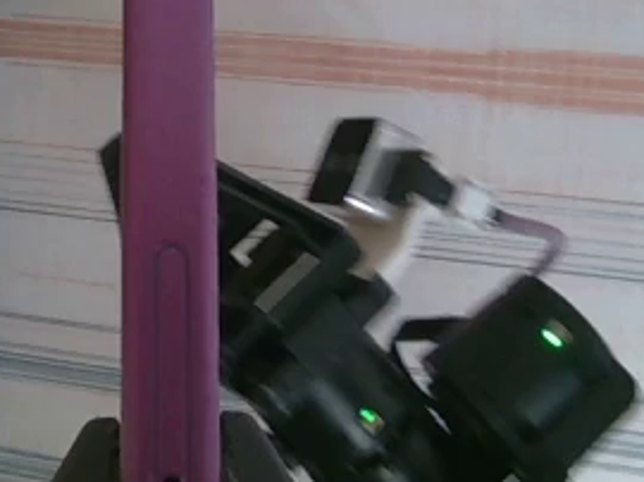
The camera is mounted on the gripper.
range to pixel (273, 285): 34.6 cm
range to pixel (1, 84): 62.2 cm
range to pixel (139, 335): 7.7 cm
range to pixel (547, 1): 60.8 cm
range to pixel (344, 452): 36.0 cm
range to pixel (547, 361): 37.2 cm
